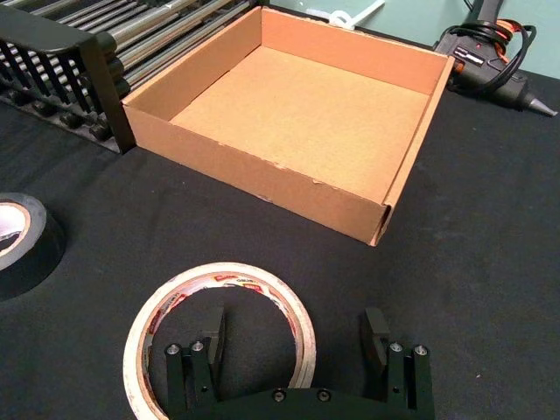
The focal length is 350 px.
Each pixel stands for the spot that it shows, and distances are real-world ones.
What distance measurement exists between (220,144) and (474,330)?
18.3cm

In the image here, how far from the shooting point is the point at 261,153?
0.880 feet

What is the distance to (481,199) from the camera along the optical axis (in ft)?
0.809

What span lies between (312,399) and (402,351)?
0.185ft

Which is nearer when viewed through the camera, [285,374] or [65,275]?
[285,374]

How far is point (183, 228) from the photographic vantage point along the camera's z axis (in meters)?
0.223

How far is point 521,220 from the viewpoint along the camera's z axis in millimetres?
235

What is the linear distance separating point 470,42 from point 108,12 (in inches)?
15.39

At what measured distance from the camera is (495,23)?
0.306 meters

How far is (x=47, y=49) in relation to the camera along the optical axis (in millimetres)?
190

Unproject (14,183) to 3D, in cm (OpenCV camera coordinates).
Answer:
(-19.1, -2.3, 24.3)

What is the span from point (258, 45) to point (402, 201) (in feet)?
0.802

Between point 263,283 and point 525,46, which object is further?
point 525,46

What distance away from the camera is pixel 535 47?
0.347 meters

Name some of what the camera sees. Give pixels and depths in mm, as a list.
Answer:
- white tape (220, 275): 197 mm

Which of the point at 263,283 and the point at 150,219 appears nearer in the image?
the point at 263,283

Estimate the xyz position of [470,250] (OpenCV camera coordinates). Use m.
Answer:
(0.120, 0.023, 0.218)

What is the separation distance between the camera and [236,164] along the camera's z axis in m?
0.226
